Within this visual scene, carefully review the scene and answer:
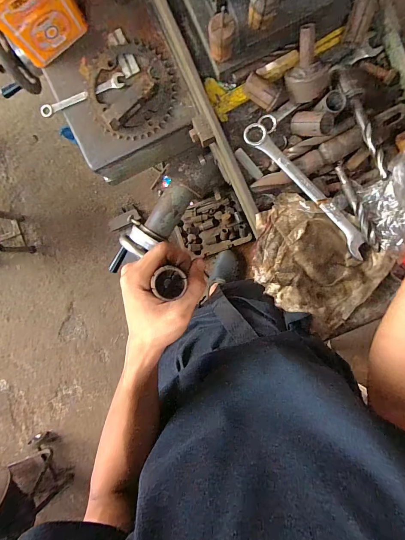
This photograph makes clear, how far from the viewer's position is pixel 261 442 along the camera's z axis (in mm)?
275

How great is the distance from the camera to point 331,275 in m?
0.45

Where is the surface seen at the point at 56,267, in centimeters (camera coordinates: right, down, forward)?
(-70.7, -1.1, 144.6)

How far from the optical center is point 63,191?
53.37 inches

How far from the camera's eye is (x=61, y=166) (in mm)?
1344

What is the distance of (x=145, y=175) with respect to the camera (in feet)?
4.50

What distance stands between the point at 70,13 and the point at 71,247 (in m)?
1.08

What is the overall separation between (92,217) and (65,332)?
57.7 cm

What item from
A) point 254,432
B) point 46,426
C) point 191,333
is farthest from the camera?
point 46,426

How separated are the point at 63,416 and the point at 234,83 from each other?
1.65 m

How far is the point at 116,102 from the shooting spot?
50.2 centimetres

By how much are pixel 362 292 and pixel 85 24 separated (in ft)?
2.08

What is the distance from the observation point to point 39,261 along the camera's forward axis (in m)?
1.45

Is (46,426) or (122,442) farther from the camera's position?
(46,426)

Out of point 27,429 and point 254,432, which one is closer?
point 254,432

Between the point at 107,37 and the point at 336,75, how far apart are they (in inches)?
15.09

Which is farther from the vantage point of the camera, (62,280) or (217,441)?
(62,280)

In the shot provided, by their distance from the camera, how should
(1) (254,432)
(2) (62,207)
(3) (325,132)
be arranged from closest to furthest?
(1) (254,432) < (3) (325,132) < (2) (62,207)

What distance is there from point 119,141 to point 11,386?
1.50 metres

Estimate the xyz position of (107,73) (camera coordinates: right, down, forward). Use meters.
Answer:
(-0.164, -0.339, 0.514)

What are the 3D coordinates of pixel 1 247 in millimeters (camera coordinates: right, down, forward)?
(-928, -106, 1372)

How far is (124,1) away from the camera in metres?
0.49

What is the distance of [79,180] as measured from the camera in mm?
1361
